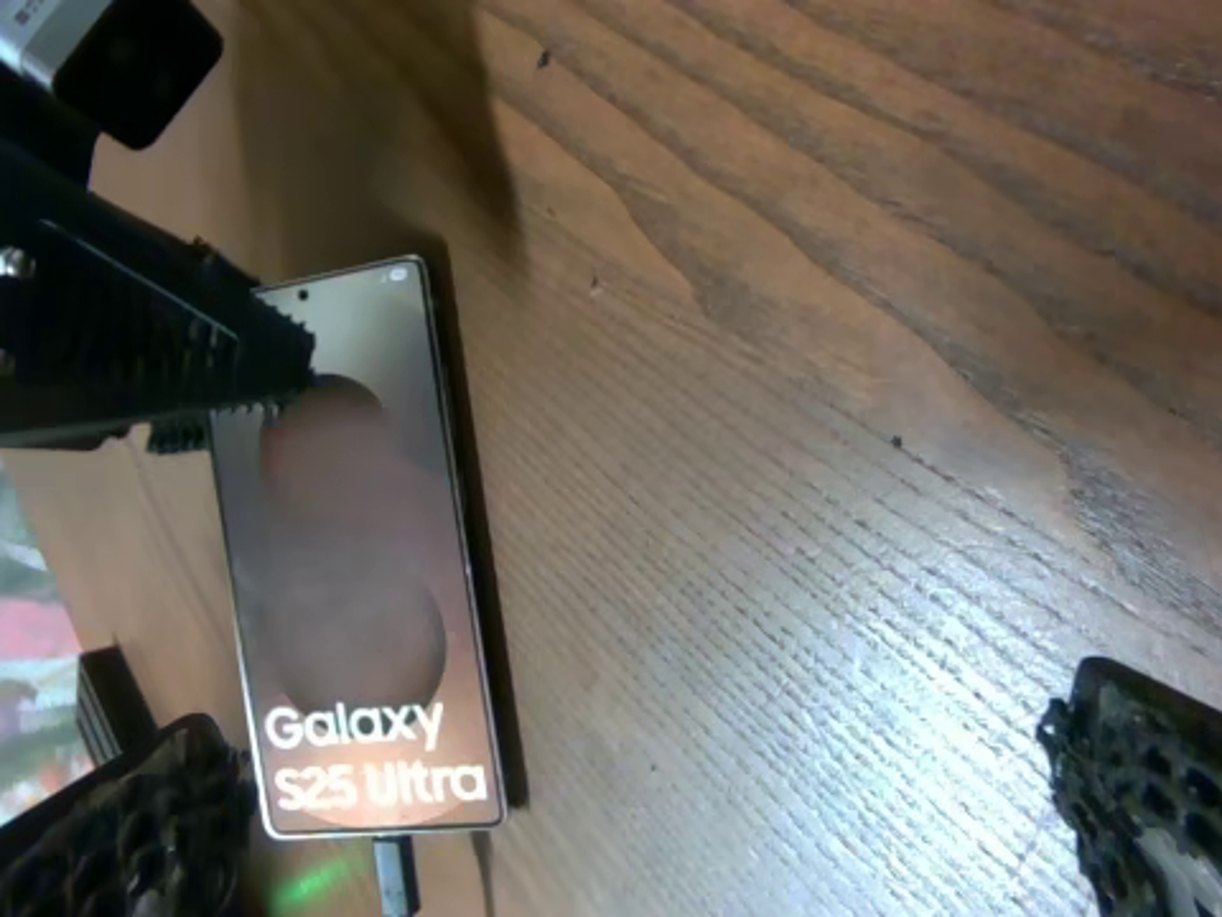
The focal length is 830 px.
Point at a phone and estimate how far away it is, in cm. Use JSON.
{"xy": [334, 469], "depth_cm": 23.9}
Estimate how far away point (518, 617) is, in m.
0.226
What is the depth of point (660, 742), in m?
0.194
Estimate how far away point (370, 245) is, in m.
0.258
